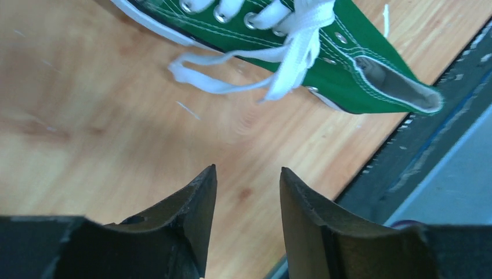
Fingertips to the sneaker: how far?
Answer:
I'd put it at 0.079 m.
